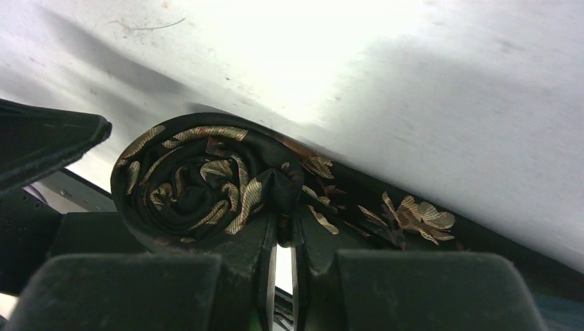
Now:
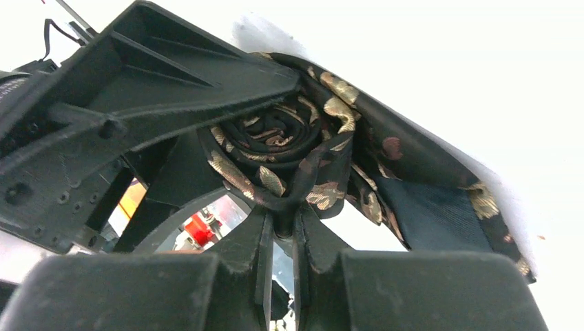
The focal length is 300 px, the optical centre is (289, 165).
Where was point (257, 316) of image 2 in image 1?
on the gripper
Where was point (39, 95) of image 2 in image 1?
out of view
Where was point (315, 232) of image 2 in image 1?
on the gripper
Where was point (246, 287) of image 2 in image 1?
on the gripper
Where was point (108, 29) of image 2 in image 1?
out of view
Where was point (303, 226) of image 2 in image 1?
on the gripper
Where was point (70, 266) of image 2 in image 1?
on the gripper
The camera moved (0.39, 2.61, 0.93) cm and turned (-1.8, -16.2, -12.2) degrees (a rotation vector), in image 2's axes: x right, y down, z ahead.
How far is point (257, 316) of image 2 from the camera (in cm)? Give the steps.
In image 1: it moves with the camera, so can't triangulate
Depth by eye ≈ 6.5 cm
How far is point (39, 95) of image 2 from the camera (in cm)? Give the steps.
In image 1: out of view, so can't triangulate
Depth by eye ≈ 10.0 cm
